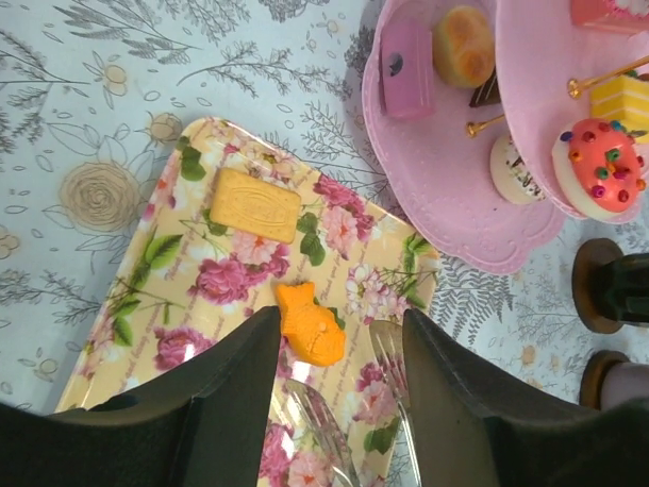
In top-left-origin pixel coordinates, is the y of the orange fish-shaped cake at [311, 329] minus the y of the yellow cake at [630, 101] negative or positive?

Positive.

If you extend the line from the yellow cake at [630, 101] through the yellow biscuit at [254, 206] beyond the yellow biscuit at [254, 206], does it keep heading left or right horizontally?

Left.

Which of the yellow biscuit at [254, 206] or the yellow cake at [630, 101] leaves more empty space between itself and the top of the image?

The yellow biscuit.

Reading across the image the way English is read, which one comes earlier, the yellow cake at [630, 101] or the orange fish-shaped cake at [311, 329]?

The orange fish-shaped cake.

